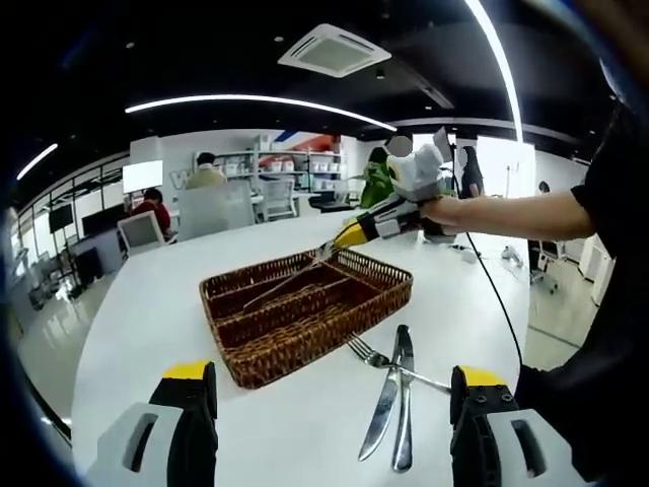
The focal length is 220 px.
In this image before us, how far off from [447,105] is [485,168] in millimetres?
1754

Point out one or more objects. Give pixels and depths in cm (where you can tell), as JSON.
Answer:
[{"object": "white table", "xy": [152, 314]}, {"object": "utensil", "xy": [283, 280], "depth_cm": 40.0}, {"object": "wicker tray", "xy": [304, 309], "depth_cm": 34.1}, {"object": "fork", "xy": [377, 358], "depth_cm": 26.8}]

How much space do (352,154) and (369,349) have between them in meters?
6.35

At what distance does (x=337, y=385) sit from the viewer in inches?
9.07

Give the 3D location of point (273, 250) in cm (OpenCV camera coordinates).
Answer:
(-20.7, -4.1, 68.3)

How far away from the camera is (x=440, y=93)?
2655 mm

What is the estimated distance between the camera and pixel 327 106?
350.9cm

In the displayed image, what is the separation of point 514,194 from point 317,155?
182.91 inches

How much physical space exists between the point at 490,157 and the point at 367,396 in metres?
5.57

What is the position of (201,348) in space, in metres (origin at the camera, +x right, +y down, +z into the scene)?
(-0.209, 0.133, 0.264)

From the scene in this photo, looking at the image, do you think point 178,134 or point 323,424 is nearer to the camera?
point 323,424

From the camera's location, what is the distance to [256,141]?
3.85m

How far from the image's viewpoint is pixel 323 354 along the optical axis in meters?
0.27

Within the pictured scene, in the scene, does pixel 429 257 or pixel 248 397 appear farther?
pixel 429 257

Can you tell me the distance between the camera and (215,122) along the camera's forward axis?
3.21 meters

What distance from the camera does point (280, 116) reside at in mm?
3790

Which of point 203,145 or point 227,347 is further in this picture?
point 203,145

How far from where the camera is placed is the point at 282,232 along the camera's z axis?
887 millimetres
